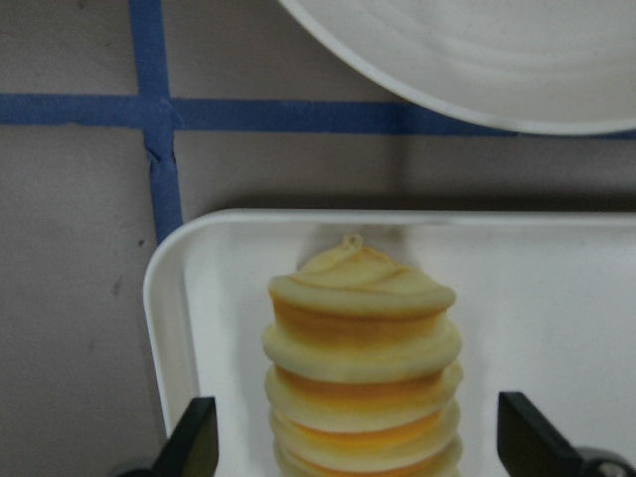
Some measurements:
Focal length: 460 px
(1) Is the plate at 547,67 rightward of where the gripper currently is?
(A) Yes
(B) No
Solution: A
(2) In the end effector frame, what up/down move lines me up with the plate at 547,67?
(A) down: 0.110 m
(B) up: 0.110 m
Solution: B
